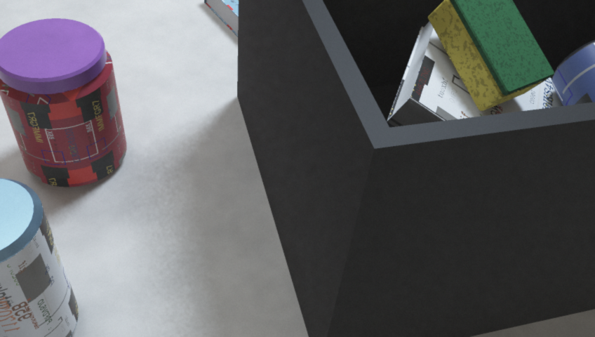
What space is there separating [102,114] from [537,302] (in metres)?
0.36

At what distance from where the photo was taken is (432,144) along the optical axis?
0.27 metres

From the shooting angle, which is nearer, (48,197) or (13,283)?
(13,283)

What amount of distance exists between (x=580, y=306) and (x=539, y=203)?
0.18m

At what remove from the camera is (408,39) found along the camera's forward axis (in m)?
0.60

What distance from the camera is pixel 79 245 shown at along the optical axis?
0.47m

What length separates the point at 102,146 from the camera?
49.1 cm

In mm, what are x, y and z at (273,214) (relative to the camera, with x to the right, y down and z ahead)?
(-20, 39, 502)

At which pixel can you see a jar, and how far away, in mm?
(62, 101), 440 mm

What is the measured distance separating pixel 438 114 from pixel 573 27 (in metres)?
0.30

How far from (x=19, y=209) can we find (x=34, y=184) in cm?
18.2

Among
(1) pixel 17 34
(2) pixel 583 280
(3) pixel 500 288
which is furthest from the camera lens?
(1) pixel 17 34

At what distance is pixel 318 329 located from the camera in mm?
403

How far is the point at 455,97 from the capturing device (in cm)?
46.8

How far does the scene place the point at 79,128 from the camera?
46.3 centimetres

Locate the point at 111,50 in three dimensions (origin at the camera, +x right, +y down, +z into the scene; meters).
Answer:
(-0.202, -0.128, 0.646)

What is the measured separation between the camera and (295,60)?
0.37m

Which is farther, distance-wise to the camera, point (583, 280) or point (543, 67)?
point (543, 67)
